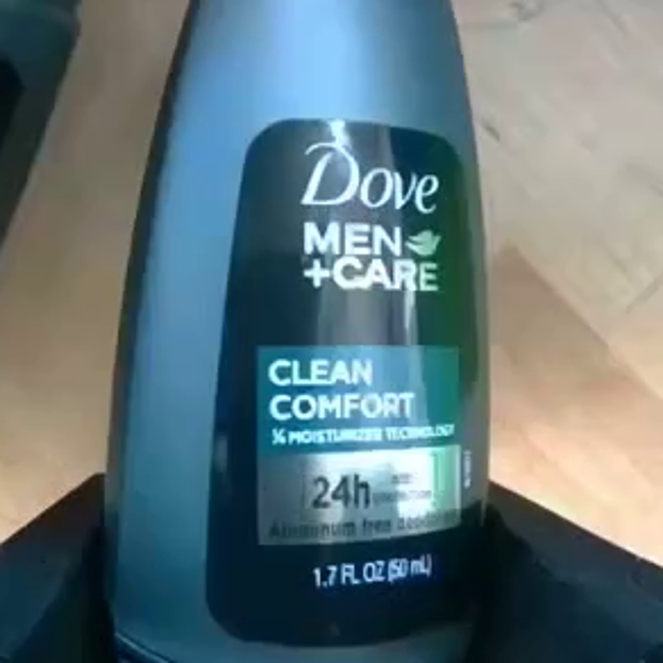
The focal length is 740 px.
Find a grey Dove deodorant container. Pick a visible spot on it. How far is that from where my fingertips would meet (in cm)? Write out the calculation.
Where the fingertips would meet: pixel (297, 515), depth ≈ 10.9 cm
Grey Dove deodorant container: pixel (284, 325), depth ≈ 7.3 cm
Ahead = object depth - fingertip depth = 7.3 - 10.9 = -3.6 cm
Right of the fingertips ≈ -0.5 cm
Down from the fingertips ≈ -2.5 cm
Total distance = sqrt(ahead^2 + right^2 + down^2) = sqrt((-3.6)^2 + (-0.5)^2 + (-2.5)^2) = 4.4 cm
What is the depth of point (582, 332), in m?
0.110
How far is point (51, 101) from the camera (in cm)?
8.4
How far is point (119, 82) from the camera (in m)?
0.100
